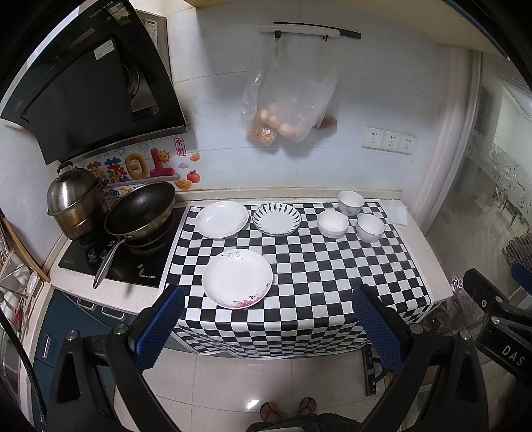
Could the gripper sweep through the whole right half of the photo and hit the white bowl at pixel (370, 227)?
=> yes
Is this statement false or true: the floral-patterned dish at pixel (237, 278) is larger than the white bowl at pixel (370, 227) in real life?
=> true
